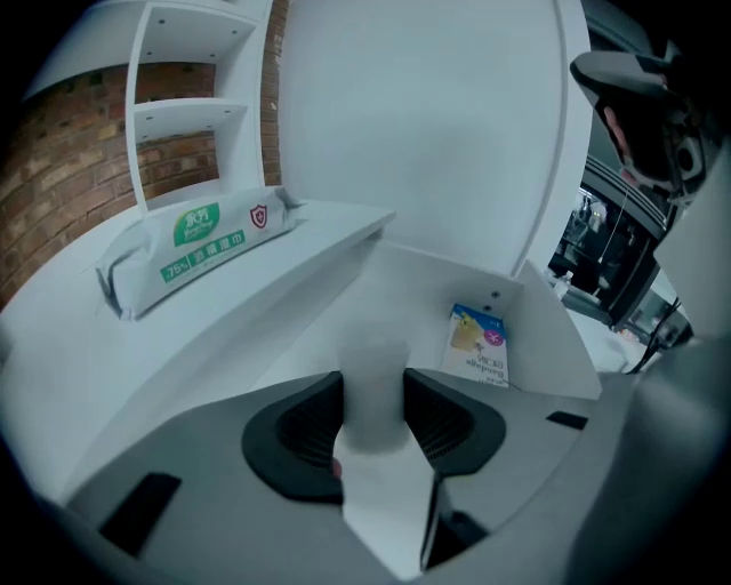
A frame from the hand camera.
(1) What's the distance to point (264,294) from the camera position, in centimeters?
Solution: 9.9
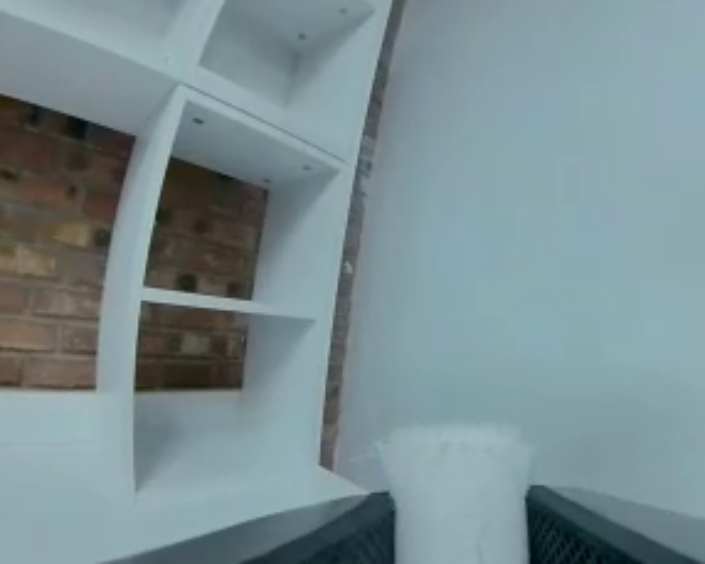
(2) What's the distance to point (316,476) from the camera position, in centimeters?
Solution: 52.5
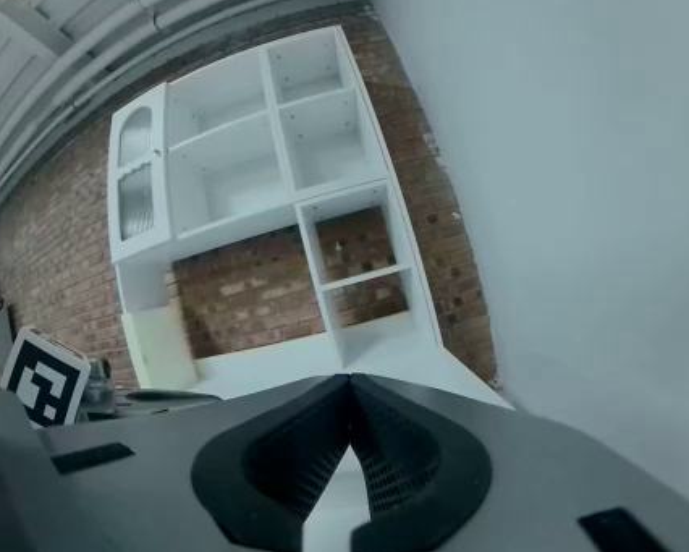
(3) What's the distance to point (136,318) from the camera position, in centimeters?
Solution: 66.9
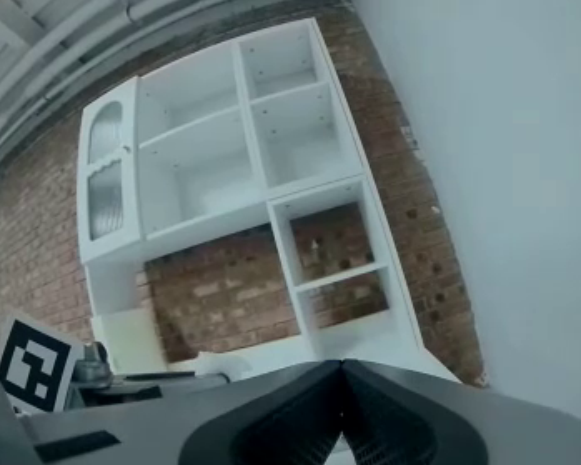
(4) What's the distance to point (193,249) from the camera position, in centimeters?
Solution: 103.7
